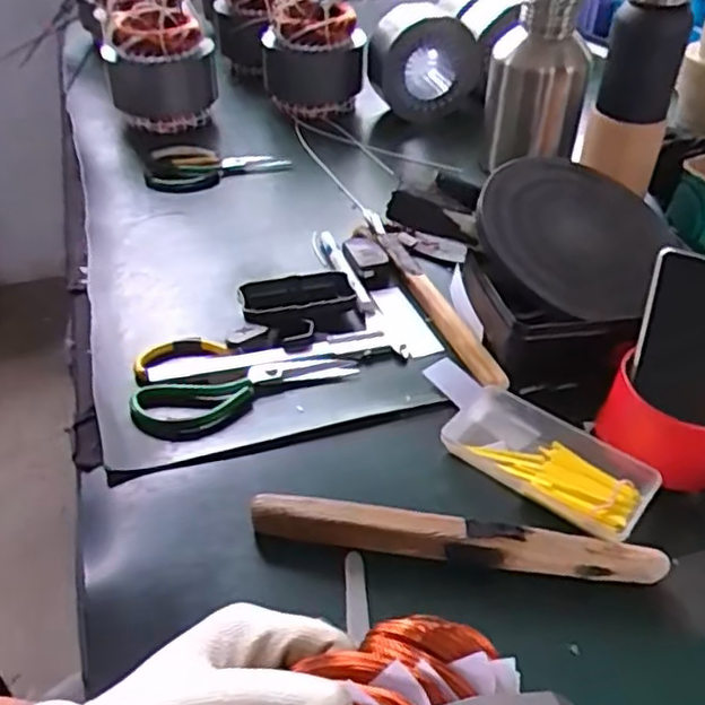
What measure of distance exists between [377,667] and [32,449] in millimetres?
1500

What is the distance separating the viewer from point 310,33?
105.0cm

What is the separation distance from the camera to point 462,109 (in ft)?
3.815

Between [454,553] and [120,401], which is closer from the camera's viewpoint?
[454,553]

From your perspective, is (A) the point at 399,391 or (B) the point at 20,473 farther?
(B) the point at 20,473

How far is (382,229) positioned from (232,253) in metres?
0.172

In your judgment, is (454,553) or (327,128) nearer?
(454,553)

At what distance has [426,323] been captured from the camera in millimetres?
723

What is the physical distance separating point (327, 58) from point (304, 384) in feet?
2.125

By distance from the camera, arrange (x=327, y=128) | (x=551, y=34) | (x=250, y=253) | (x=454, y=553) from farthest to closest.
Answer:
1. (x=327, y=128)
2. (x=551, y=34)
3. (x=250, y=253)
4. (x=454, y=553)

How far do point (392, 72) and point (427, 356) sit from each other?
58.7 centimetres

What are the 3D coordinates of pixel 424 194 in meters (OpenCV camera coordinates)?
(0.065, -0.143, 0.662)

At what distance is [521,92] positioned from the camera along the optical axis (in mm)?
915

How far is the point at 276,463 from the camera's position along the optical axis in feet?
1.901

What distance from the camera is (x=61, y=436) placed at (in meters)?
1.599

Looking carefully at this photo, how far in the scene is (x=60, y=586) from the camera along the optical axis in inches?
55.59

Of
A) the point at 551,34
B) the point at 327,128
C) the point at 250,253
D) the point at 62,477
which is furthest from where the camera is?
the point at 62,477

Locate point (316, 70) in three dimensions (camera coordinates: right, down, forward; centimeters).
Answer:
(-5.5, -43.6, 112.8)

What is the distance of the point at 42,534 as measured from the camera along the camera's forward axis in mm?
1442

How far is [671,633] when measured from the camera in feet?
1.574

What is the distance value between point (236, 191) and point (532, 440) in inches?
20.68

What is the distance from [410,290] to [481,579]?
0.333 meters

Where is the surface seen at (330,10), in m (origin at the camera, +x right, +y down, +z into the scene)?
(-0.032, -0.496, 1.058)
